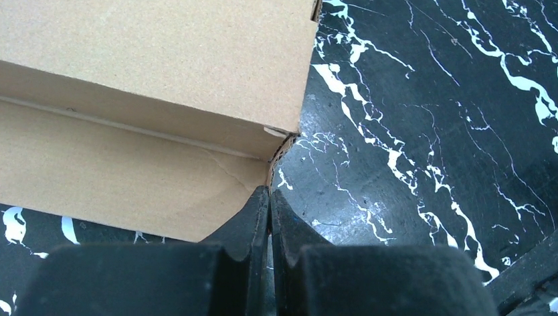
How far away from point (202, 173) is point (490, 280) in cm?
21.1

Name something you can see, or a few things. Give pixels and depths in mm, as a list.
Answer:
- box (149, 56): 128 mm

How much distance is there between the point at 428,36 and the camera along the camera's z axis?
0.234 metres

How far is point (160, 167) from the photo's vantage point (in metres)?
0.175

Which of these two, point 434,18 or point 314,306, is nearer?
point 314,306

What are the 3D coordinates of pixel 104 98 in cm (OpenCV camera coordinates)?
(-8.5, -2.9, 13.8)

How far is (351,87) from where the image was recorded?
0.214 m

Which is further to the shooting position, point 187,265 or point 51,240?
point 51,240

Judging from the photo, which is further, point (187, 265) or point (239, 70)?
point (239, 70)

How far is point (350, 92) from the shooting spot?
0.699ft

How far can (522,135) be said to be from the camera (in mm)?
230

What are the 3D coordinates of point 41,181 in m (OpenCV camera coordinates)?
(-0.140, 0.014, 0.166)

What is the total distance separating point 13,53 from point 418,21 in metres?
0.263

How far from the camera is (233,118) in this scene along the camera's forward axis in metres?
0.128

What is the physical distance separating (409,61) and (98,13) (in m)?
0.208

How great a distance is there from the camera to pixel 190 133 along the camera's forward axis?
164 millimetres

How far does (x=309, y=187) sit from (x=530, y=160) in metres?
0.179

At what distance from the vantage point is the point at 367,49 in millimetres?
223
